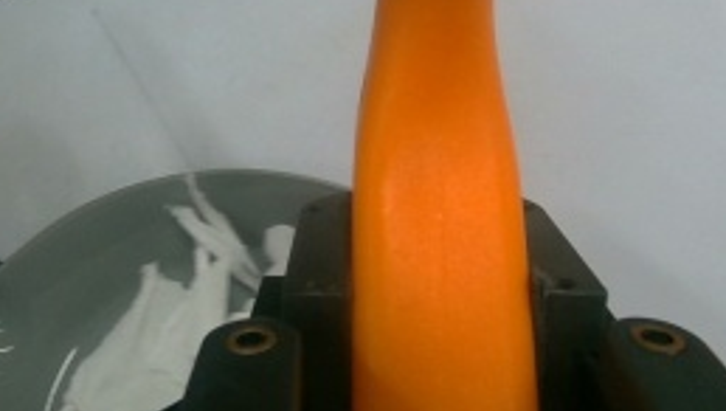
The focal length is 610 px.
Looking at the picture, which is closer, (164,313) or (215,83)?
(164,313)

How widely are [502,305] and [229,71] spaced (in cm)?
23.8

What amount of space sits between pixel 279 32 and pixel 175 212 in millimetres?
117

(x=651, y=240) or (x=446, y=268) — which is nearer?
(x=446, y=268)

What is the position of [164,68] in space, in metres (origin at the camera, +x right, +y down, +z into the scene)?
(-0.096, -0.066, 0.295)

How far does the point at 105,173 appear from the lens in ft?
0.879

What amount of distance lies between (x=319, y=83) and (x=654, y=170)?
144 millimetres

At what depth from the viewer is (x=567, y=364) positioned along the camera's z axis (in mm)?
78

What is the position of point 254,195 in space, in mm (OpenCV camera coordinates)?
(-39, -4, 223)

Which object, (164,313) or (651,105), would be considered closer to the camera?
(164,313)

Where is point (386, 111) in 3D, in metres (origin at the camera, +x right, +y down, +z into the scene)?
(0.003, -0.013, 0.088)

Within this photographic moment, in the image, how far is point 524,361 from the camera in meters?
0.076

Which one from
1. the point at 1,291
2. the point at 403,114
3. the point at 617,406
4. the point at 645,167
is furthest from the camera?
the point at 645,167

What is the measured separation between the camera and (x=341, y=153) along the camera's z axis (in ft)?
0.836

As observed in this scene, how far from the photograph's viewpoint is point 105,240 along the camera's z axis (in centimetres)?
21.6

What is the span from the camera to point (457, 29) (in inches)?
3.55

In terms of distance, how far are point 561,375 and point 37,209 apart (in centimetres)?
24.8

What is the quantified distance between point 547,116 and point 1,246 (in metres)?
0.232

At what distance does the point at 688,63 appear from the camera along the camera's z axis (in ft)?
0.828

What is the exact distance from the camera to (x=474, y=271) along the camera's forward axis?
7.9 centimetres

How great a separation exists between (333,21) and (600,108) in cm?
13.0

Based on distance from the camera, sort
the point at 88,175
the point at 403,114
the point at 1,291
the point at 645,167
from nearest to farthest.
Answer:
1. the point at 403,114
2. the point at 1,291
3. the point at 645,167
4. the point at 88,175

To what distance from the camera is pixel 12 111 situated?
295mm
